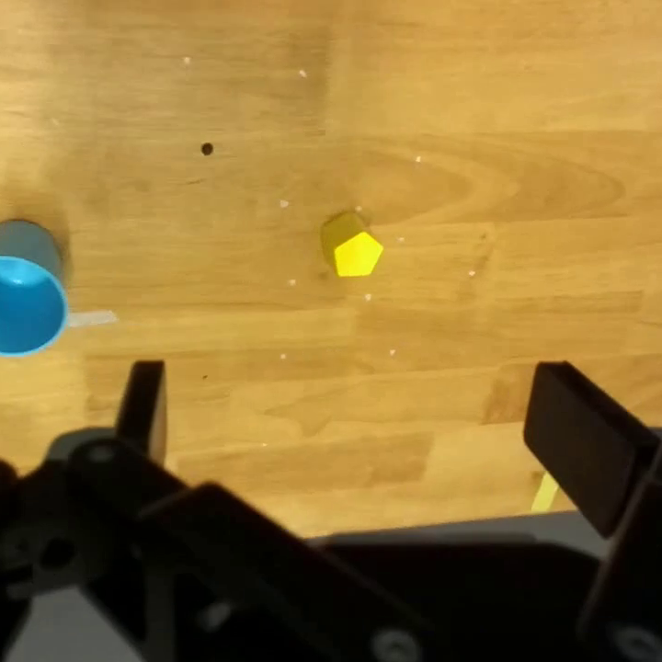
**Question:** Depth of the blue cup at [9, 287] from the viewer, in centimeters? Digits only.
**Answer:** 52.9

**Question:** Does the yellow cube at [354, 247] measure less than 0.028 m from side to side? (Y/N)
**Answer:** N.

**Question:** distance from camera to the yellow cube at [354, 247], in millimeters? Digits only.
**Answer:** 539

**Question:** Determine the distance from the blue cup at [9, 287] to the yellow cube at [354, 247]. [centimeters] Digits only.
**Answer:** 27.4

